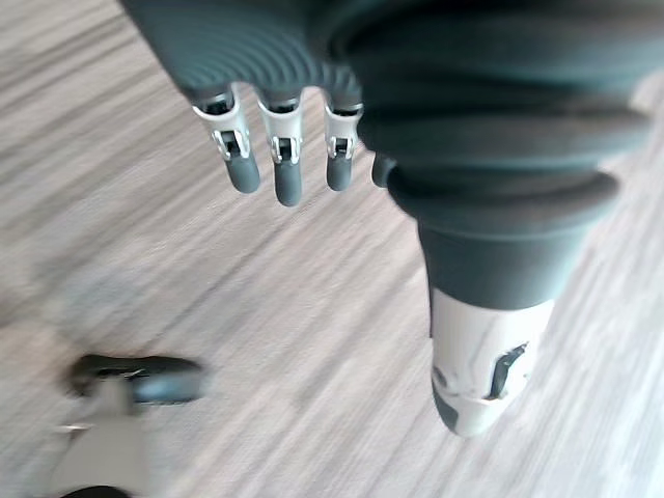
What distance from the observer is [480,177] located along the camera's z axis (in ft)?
0.185

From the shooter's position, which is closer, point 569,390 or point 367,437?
point 367,437

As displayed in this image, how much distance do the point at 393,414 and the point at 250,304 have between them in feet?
1.430

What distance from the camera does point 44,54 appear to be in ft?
1.692

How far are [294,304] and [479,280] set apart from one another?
59.9cm

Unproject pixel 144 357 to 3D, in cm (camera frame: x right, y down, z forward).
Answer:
(-33.1, 17.0, 53.3)

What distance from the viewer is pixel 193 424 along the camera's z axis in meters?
0.557

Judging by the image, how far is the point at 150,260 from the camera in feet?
1.806

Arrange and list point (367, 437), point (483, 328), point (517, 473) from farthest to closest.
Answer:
point (517, 473)
point (367, 437)
point (483, 328)

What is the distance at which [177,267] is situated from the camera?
566 millimetres

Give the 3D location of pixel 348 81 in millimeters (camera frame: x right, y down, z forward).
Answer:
(2, -37, 66)

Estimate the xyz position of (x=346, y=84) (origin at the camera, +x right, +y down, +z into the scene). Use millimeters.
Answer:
(1, -37, 67)

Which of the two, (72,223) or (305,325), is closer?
(72,223)

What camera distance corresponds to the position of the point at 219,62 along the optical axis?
0.223 feet

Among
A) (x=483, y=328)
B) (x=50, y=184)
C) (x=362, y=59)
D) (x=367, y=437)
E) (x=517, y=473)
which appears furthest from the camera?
(x=517, y=473)

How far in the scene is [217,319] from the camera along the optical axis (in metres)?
0.587

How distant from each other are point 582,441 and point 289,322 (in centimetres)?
118.3

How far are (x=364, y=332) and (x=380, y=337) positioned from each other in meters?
0.046

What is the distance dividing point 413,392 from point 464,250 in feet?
2.622

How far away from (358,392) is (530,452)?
2.238 feet

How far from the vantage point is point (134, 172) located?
553mm

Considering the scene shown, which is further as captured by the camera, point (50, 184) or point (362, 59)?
point (50, 184)

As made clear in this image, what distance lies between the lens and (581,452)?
1.093 m
